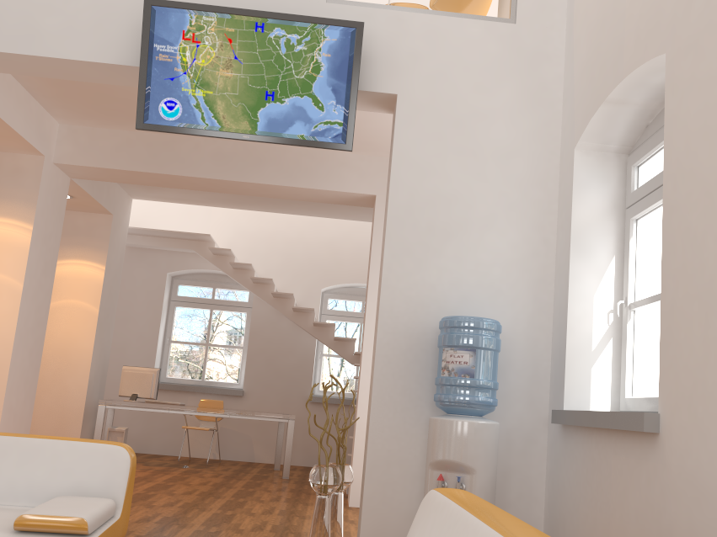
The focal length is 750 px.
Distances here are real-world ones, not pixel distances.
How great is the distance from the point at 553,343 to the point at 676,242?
1746mm

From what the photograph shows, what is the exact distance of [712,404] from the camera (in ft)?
8.67

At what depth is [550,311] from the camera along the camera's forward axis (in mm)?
4772

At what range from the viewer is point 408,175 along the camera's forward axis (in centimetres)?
490

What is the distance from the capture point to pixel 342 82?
190 inches

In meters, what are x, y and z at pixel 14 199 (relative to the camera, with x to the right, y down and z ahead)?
(-3.20, -0.65, 7.07)

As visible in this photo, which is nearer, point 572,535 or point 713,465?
point 713,465

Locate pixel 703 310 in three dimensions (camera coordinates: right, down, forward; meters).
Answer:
(1.30, 0.16, 2.78)

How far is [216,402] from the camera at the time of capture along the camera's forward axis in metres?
10.4

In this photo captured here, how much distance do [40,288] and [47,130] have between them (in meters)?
1.52

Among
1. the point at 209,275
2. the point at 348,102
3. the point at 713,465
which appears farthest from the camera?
the point at 209,275

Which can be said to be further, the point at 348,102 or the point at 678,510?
the point at 348,102

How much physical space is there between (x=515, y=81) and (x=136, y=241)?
697cm

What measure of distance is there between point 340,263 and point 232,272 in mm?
1690

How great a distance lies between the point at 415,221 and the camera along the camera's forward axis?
4.85 metres

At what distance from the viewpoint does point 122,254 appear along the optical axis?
9881mm

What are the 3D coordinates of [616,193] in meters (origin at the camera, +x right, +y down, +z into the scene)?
(1.60, -0.47, 4.61)

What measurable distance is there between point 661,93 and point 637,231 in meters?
0.84

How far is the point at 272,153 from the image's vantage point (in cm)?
745

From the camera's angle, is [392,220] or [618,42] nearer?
[618,42]

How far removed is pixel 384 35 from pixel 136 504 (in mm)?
4082

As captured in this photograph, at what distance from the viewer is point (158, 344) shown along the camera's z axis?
1106 cm

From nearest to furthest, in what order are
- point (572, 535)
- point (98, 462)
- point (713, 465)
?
point (713, 465) → point (98, 462) → point (572, 535)
